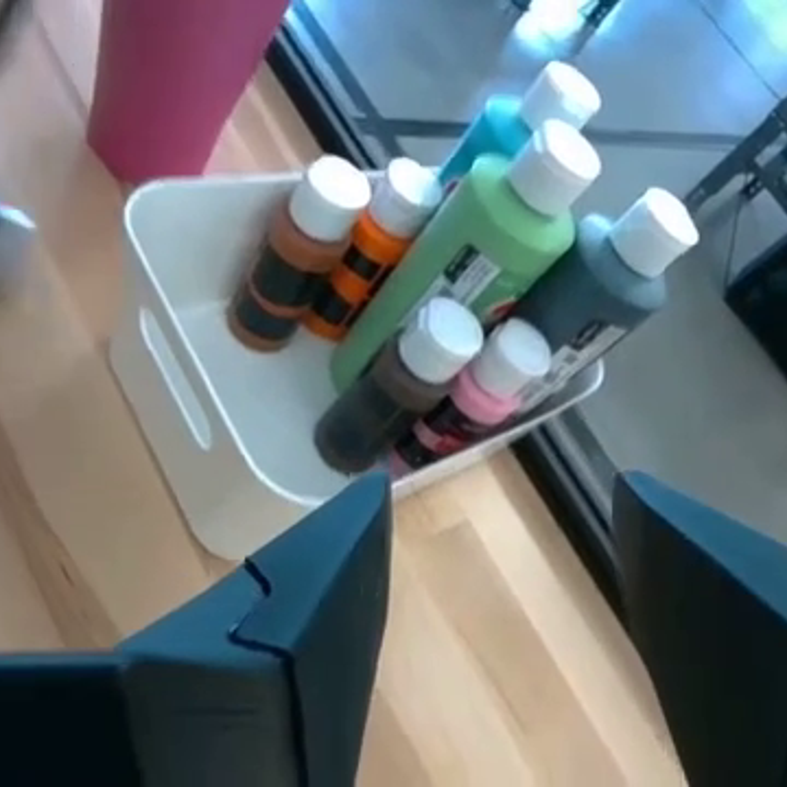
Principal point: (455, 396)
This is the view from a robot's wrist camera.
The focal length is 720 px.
Give the 3D coordinates of the paint bottle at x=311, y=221 relative to the camera origin, in centimetres, with the axis convention x forward, y left, z up. (28.5, 5.5, 6.6)
